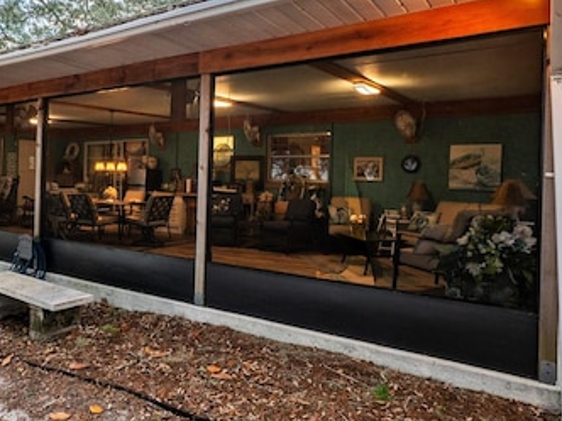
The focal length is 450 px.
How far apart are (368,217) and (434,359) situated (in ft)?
15.1

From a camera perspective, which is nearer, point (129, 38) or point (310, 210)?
point (129, 38)

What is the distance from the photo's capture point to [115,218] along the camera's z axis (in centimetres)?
681

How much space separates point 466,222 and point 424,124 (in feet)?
10.7

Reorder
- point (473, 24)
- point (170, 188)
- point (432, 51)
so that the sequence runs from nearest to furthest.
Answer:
point (473, 24) < point (432, 51) < point (170, 188)

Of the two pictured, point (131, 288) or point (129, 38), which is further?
point (131, 288)

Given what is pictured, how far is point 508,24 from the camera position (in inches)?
118

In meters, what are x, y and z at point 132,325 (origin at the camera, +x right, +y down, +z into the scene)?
(-1.40, 1.07, 4.12)

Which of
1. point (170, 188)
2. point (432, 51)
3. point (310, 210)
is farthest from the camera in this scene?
point (170, 188)

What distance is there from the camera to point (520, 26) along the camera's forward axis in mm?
2979

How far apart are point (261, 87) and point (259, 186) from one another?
118 inches

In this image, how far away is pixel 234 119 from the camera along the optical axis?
7.57 metres

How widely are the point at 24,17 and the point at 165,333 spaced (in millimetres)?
12539

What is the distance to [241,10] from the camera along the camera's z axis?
3010 mm

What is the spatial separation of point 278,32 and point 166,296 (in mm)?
2701

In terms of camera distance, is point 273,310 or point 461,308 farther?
point 273,310

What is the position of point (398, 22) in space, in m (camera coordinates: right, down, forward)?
(0.82, -1.35, 3.28)

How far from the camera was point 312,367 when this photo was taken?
11.1 feet

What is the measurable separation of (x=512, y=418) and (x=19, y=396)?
3.02 meters

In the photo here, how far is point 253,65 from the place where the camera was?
3871 millimetres

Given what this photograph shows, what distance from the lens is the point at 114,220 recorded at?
6.68 m

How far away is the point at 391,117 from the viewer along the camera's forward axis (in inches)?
292

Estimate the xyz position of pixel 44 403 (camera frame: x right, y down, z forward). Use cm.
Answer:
(-150, 122, 275)
